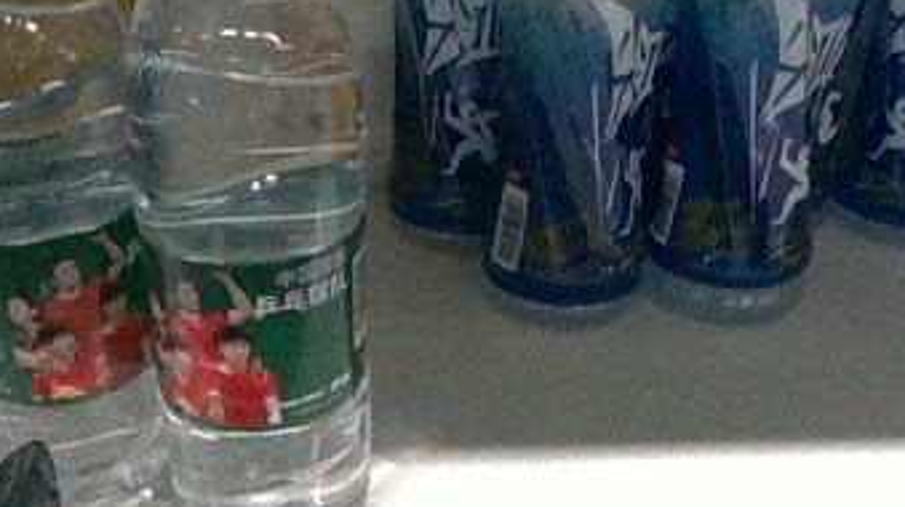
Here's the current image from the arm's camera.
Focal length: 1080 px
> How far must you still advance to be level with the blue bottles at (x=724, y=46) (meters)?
0.301 meters
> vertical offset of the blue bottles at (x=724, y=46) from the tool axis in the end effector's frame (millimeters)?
75 millimeters down
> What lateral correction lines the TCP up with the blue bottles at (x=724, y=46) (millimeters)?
107 millimeters to the right
